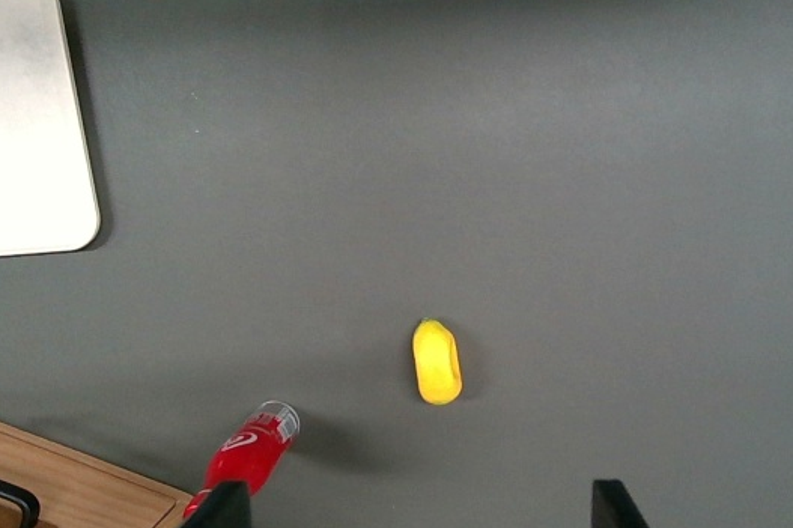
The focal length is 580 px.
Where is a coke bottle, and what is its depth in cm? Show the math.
Pixel: (247, 455)
Opposite edges: (221, 446), (262, 486)
Apparent size = √((262 - 221)² + (486 - 446)²) = 57 px
Actual size ≈ 5.3 cm
Depth = focal length × actual size / apparent size = 580 × 5.3 / 57 = 53.9 cm
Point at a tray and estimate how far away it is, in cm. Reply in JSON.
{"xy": [23, 112], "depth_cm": 56.6}
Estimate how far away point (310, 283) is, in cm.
59.8
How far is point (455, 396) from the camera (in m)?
0.58
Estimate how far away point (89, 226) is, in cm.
58.5
